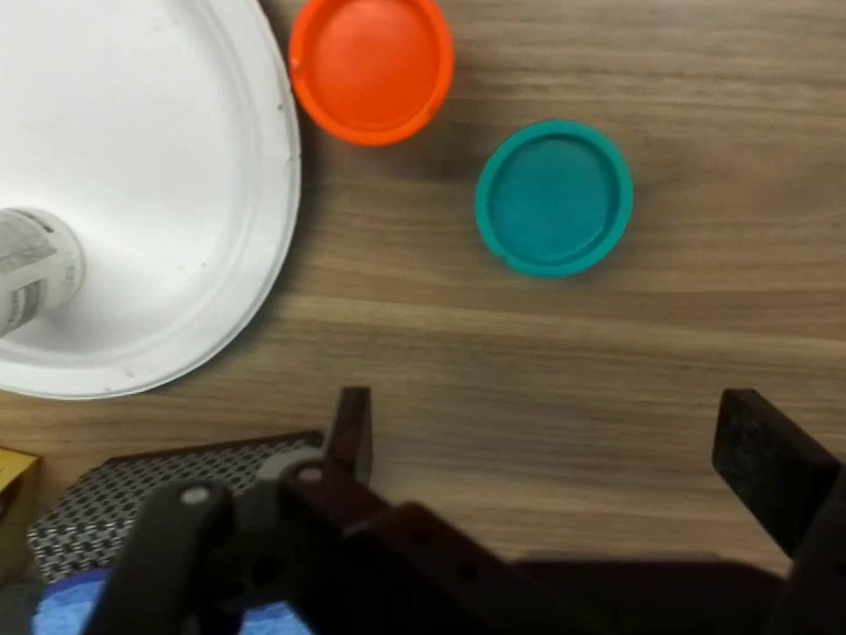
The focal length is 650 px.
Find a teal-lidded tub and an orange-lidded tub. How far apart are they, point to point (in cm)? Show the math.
Teal-lidded tub: at (552, 199), depth ≈ 21.5 cm
Orange-lidded tub: at (370, 71), depth ≈ 20.4 cm
Gap in the image plane ≈ 7.1 cm
Depth gap = 21.5 - 20.4 = 1.1 cm
Distance = √(gap in the image plane² + depth gap²) = √(7.1² + 1.1²) = 7.2 cm
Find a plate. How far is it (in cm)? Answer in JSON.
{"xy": [158, 131], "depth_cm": 26.3}
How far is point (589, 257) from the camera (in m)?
0.216
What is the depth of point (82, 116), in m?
0.264
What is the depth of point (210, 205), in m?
0.272
